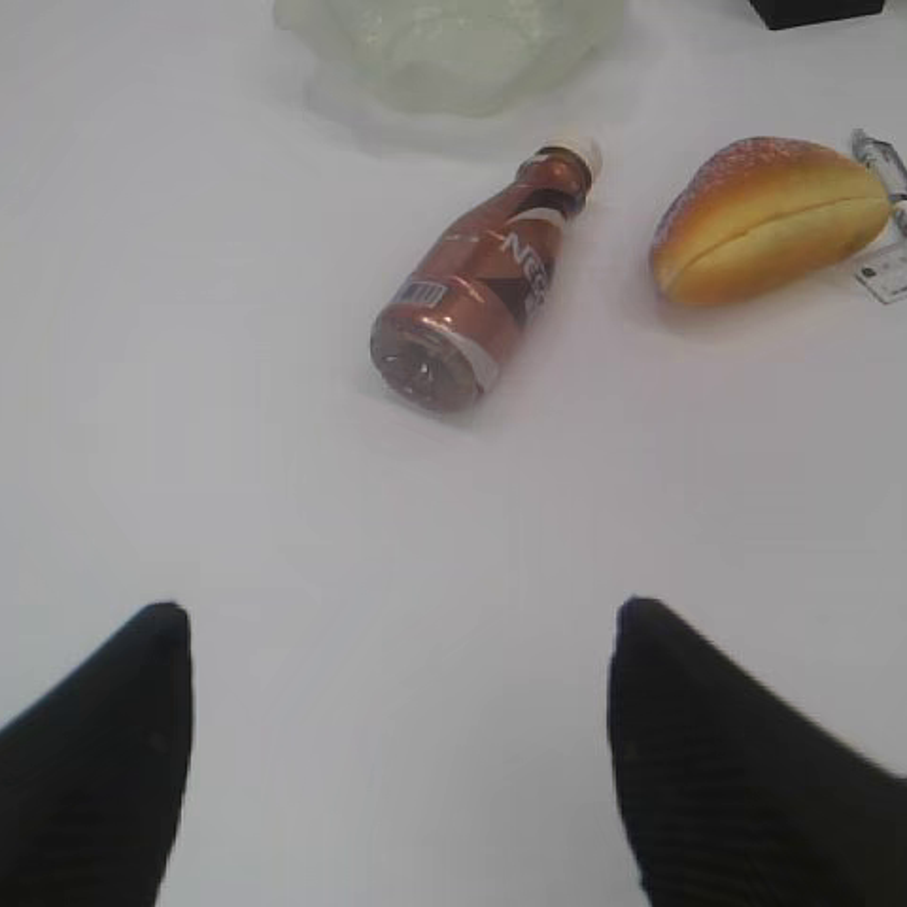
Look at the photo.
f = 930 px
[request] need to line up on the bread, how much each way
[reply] To aim the arm at the bread, jog it 6.5 in to the right and 0.5 in up.
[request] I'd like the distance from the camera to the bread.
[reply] The camera is separated from the bread by 16.0 in.
